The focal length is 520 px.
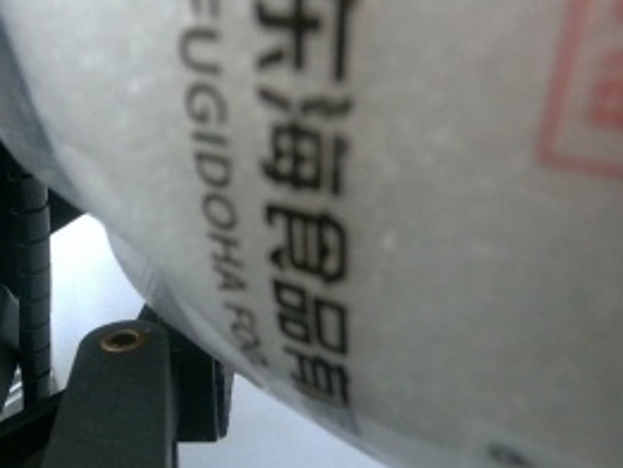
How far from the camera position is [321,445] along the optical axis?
7.79 inches

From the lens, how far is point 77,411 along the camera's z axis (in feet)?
0.226

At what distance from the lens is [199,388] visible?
96 millimetres

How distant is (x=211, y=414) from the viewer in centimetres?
9.7

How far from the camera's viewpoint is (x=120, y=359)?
0.081m
